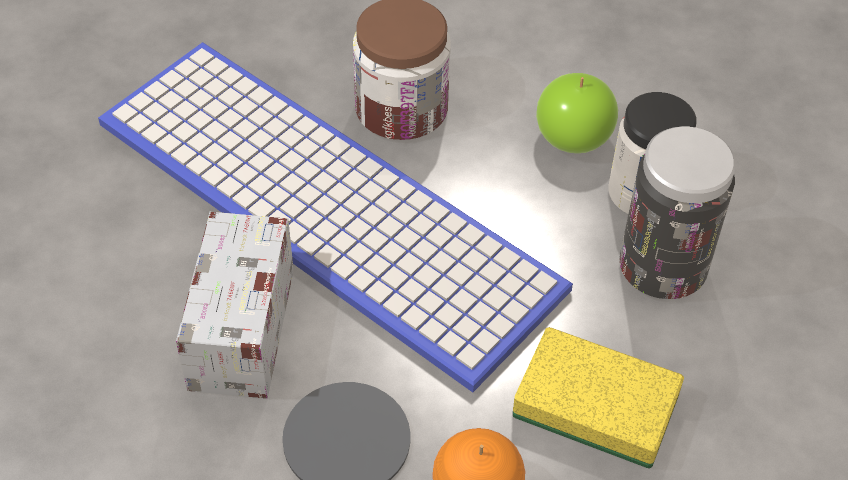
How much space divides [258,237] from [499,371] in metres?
0.217

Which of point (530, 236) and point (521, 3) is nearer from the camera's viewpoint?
point (530, 236)

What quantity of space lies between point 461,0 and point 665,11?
7.93 inches

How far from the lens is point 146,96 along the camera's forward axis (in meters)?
1.225

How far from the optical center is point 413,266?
1110 millimetres

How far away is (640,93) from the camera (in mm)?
1261

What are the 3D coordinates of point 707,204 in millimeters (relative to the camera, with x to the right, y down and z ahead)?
(214, -27, 1020)

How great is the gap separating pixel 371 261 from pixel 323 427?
6.06 inches

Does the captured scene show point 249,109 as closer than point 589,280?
No

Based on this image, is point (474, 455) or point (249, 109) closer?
point (474, 455)

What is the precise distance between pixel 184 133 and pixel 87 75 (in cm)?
13.6

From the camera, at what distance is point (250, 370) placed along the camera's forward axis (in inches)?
40.10

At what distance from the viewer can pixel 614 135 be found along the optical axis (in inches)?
48.31

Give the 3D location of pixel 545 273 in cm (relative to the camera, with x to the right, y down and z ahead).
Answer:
(10.0, 2.7, 110.8)

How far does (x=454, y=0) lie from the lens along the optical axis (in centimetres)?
133.6

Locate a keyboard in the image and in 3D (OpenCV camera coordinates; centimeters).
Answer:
[342, 213], at (-6.9, -2.2, 114.4)

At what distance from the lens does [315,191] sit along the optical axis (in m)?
1.158

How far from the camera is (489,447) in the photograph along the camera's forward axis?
956mm
